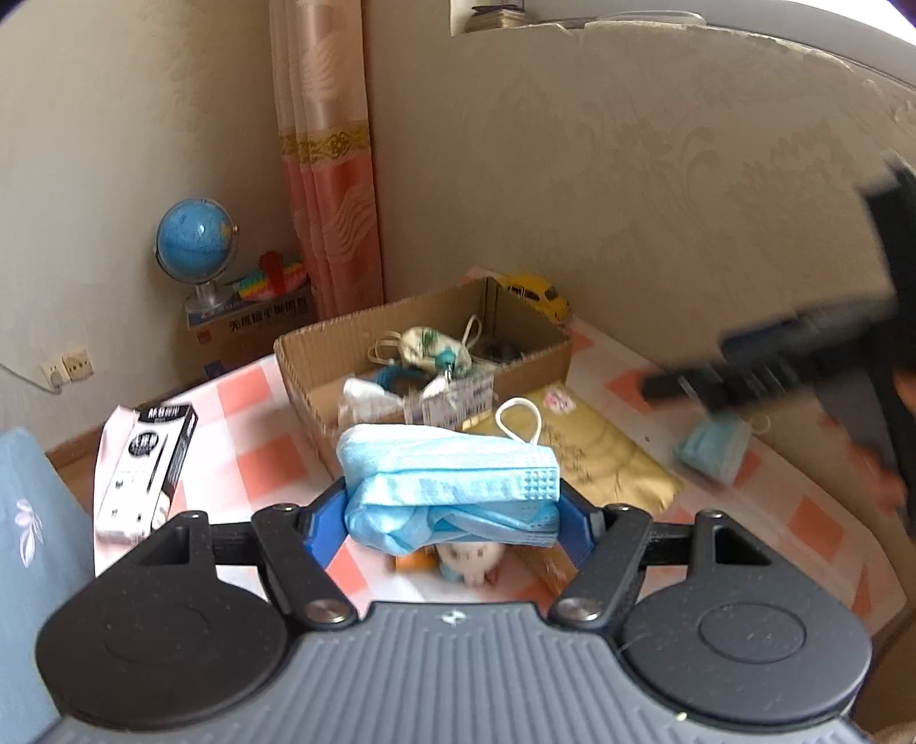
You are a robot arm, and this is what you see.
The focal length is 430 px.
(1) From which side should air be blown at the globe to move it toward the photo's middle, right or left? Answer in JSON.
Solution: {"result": "left"}
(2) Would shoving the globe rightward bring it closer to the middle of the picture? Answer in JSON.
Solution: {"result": "yes"}
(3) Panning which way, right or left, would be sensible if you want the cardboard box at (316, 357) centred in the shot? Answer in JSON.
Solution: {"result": "left"}
